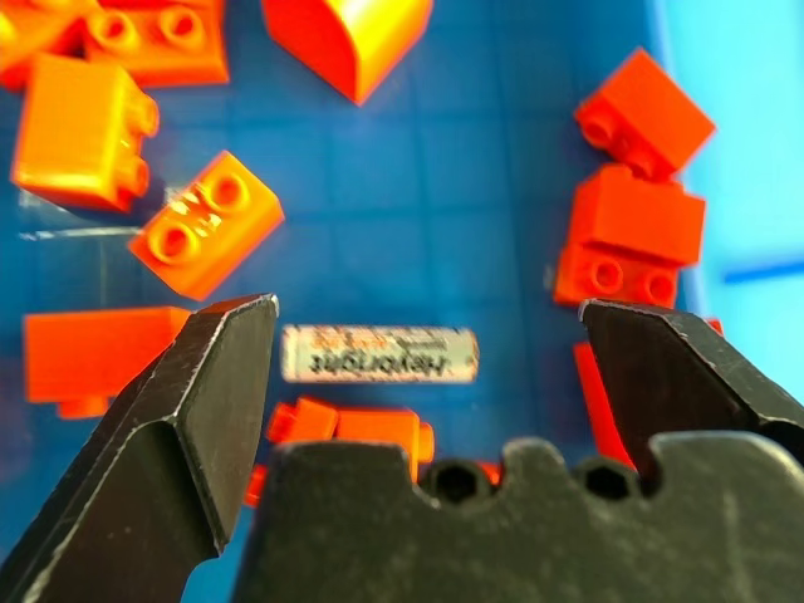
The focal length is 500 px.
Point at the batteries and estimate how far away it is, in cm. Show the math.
Location: (380, 354)
Edge pixels: (281, 353), (479, 355)
Size in pixels = √((479 - 281)² + (355 - 353)²) = 198 px
Physical size ≈ 4.8 cm
Depth = focal length · physical size / size in pixels = 500 · 4.8 / 198 = 12.1 cm
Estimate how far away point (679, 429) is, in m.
0.07
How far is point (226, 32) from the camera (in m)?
0.13
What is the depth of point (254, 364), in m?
0.09
